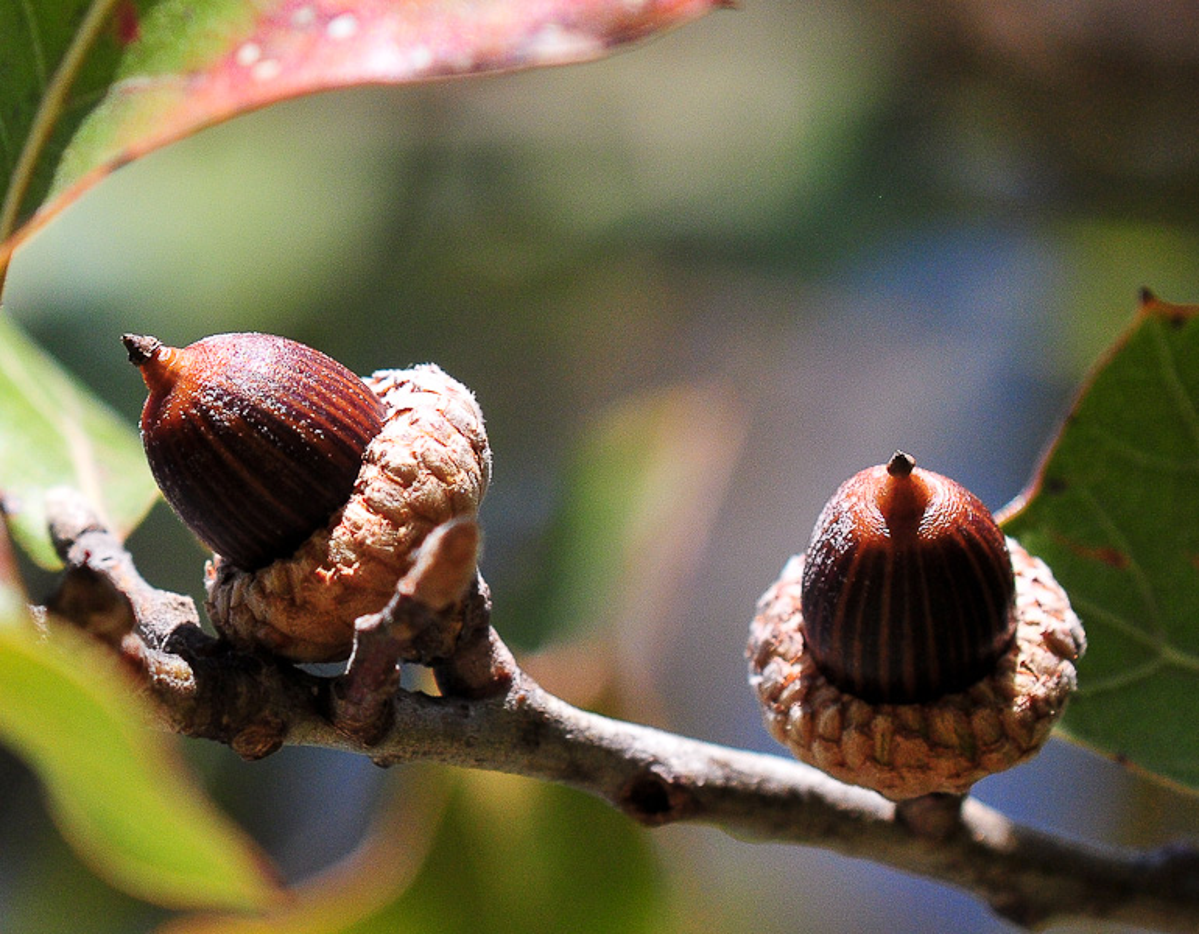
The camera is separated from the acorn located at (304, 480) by 7.7 cm.
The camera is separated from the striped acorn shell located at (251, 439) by 7.7 cm.
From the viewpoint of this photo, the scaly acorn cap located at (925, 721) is 8.0 cm away.
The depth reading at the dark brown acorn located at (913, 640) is 7.9 cm.
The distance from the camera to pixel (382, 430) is 8.0 cm.
